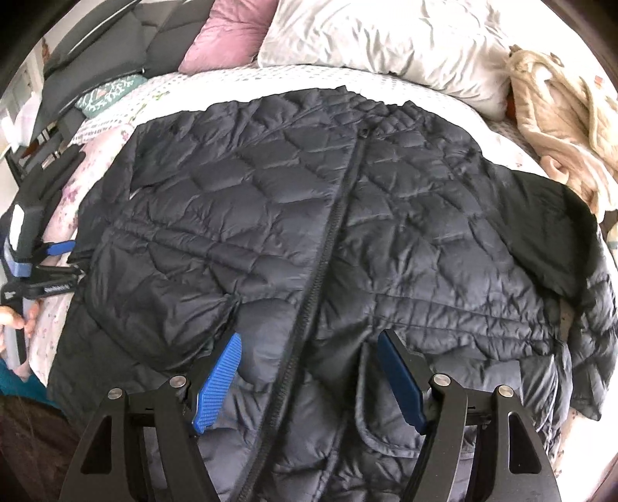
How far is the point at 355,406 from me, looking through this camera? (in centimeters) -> 14.3 cm.
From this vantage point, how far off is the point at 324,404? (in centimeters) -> 15.0 cm.
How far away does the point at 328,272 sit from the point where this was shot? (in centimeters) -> 20.1 cm.
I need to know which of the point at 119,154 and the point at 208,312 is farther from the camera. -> The point at 119,154.
